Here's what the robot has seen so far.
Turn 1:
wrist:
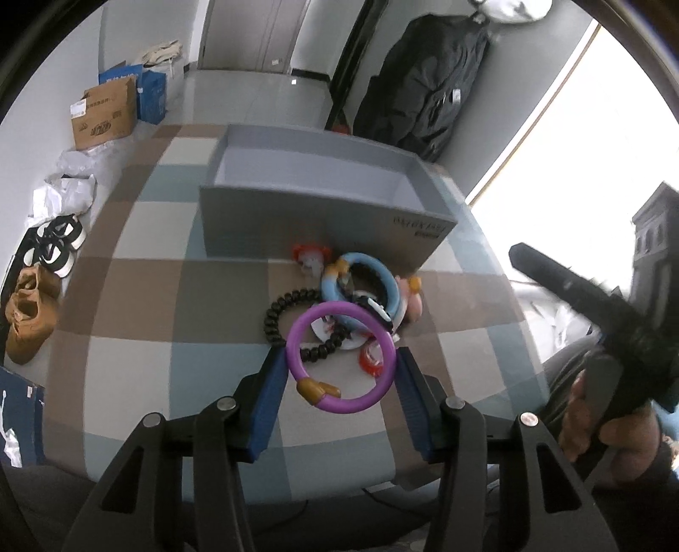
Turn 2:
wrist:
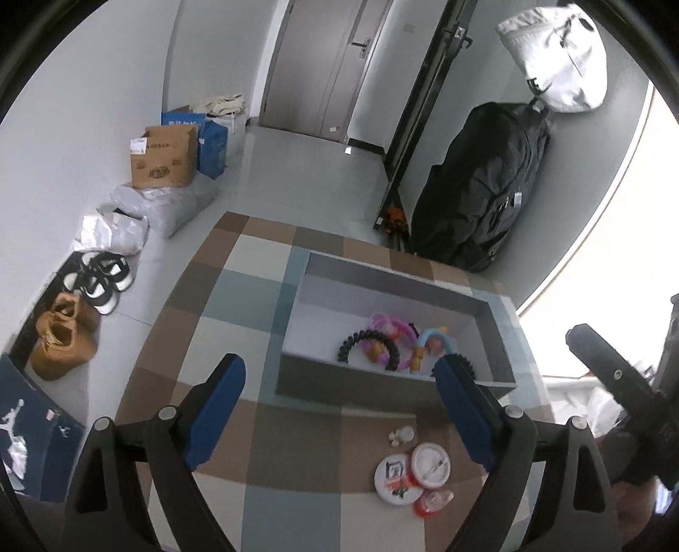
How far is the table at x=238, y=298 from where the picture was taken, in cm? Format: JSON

{"answer_cm": 23}

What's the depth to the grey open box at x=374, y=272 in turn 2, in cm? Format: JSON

{"answer_cm": 22}

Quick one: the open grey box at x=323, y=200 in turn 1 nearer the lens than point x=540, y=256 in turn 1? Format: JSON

{"answer": false}

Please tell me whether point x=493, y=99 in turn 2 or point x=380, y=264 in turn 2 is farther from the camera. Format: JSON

{"answer": "point x=493, y=99 in turn 2"}

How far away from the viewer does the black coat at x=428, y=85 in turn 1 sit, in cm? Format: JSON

{"answer_cm": 37}

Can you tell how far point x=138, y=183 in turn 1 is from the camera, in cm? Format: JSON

{"answer_cm": 18}

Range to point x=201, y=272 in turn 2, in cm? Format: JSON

{"answer_cm": 24}

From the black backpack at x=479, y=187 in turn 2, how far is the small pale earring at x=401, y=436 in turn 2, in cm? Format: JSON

{"answer_cm": 46}

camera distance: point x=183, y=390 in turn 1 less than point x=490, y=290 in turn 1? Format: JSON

{"answer": true}

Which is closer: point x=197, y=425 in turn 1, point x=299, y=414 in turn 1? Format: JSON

{"answer": "point x=197, y=425 in turn 1"}

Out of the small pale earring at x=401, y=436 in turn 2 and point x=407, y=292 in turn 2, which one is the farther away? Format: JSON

{"answer": "point x=407, y=292 in turn 2"}

